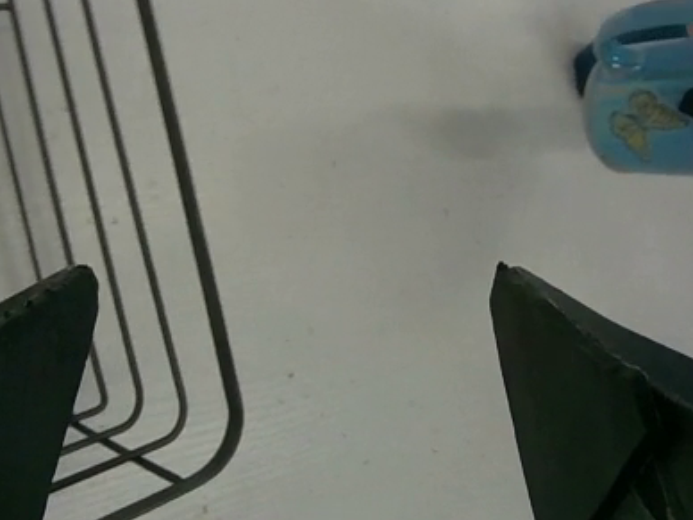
- If someone viewed this photo upside down, would the blue handle look higher than the light blue cup to them?
= no
- Relative to the blue handle, is a leftward gripper move in the camera view a move away from or toward it?
= away from
- If this photo were placed immediately to the right of another photo, would the blue handle be closer to the join than to this photo's outer edge?
= no
- If you index the photo as a matrix with rows counted from the top, does the blue handle sit in an earlier row than the light blue cup?
= yes
